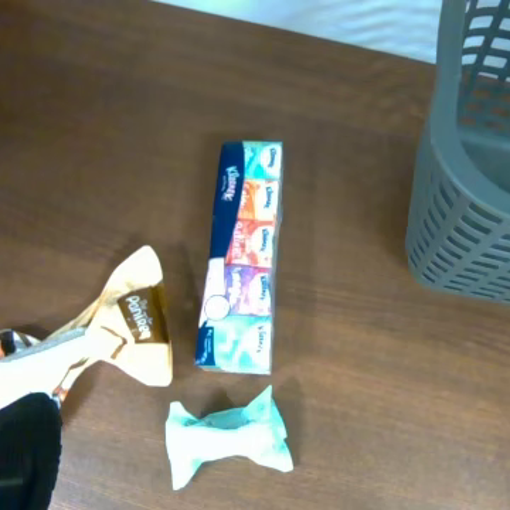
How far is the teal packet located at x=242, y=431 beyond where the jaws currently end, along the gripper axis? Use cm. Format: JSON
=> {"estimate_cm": 24.5}
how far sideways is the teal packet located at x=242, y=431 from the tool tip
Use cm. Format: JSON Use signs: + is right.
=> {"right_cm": -7.2}
